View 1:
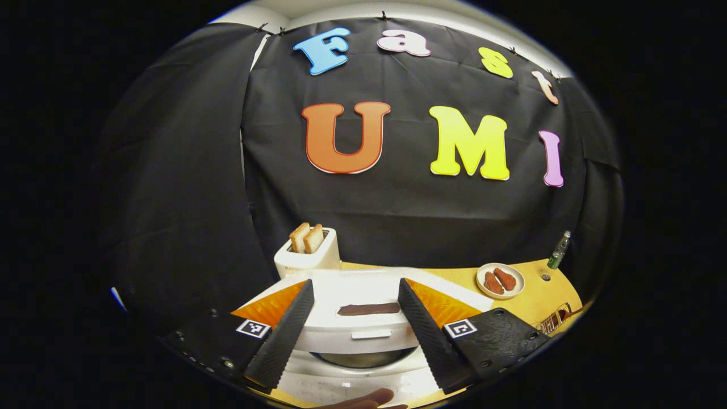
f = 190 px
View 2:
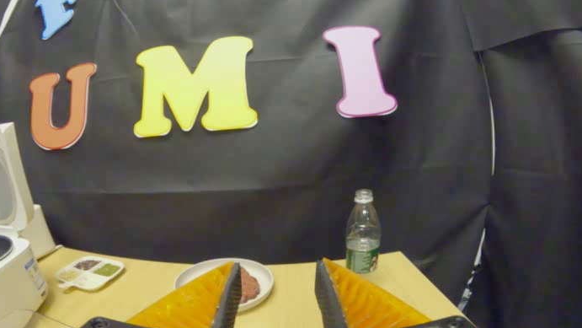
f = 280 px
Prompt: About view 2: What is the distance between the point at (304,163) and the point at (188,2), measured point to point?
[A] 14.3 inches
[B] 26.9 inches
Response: B

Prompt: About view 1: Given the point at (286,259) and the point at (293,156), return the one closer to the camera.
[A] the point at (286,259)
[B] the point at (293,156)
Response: A

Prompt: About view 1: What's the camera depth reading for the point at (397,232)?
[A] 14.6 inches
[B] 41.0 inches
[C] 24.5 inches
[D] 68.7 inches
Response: C

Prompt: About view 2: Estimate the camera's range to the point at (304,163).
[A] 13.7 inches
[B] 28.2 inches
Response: B

